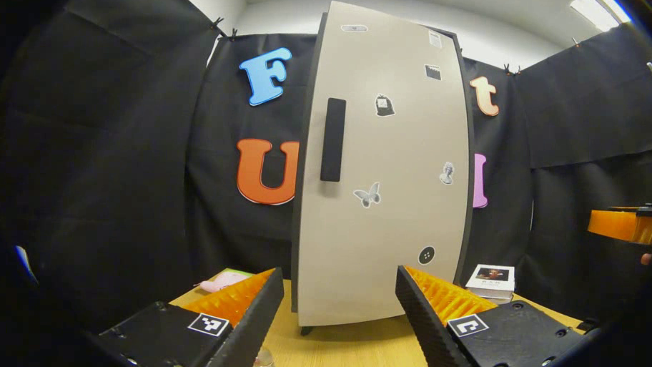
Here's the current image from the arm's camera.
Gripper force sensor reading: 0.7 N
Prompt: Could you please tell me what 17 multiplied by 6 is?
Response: 102

Prompt: Distance, the beige cabinet located at column 385, row 195 to the spot located at column 220, row 280? Use cm.
Response: Approximately 57.1 centimeters.

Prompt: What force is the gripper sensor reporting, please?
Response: 0.7 N

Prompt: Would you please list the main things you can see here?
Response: A beige cabinet door, colourful letters, black curtains, a wooden table and gripper fingers.

Prompt: Estimate the extra distance from the camera to the spot located at column 220, row 280 compared with the beige cabinet located at column 385, row 195. Use cm.
Response: 21.9 centimeters.

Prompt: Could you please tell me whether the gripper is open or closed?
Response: The gripper is open.

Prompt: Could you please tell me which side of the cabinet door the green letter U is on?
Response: The U is orange-red, not green; it's on the left.

Prompt: distance from the point at column 234, row 319 to the point at column 505, row 179? Use cm.
Response: My estimate is 120.5 centimeters.

